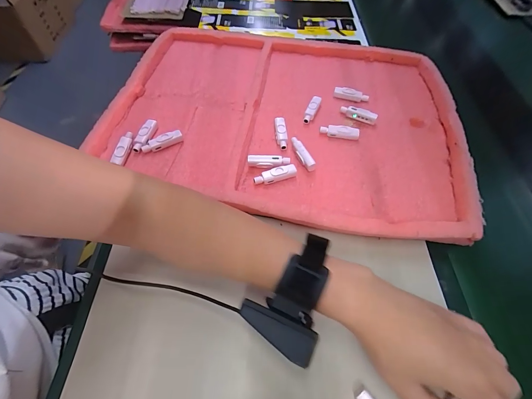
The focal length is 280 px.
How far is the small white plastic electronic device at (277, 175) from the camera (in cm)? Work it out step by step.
Edge pixels: (253, 180), (296, 169)
Physical span ≈ 5.8 cm
Span in pixels = √((296 - 253)² + (180 - 169)²) = 44 px
Distance from the camera = focal length × physical span / span in pixels = 280 × 5.8 / 44 = 36.9 cm
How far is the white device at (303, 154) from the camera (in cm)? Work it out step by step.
Edge pixels: (291, 137), (313, 169)
Physical span ≈ 5.3 cm
Span in pixels = √((313 - 291)² + (169 - 137)²) = 39 px
Distance from the camera = focal length × physical span / span in pixels = 280 × 5.3 / 39 = 38.1 cm
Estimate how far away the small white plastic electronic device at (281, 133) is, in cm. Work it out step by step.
Edge pixels: (279, 117), (283, 150)
Physical span ≈ 4.9 cm
Span in pixels = √((283 - 279)² + (150 - 117)²) = 33 px
Distance from the camera = focal length × physical span / span in pixels = 280 × 4.9 / 33 = 41.6 cm
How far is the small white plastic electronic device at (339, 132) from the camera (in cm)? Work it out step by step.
Edge pixels: (319, 129), (359, 134)
Physical span ≈ 5.9 cm
Span in pixels = √((359 - 319)² + (134 - 129)²) = 40 px
Distance from the camera = focal length × physical span / span in pixels = 280 × 5.9 / 40 = 41.3 cm
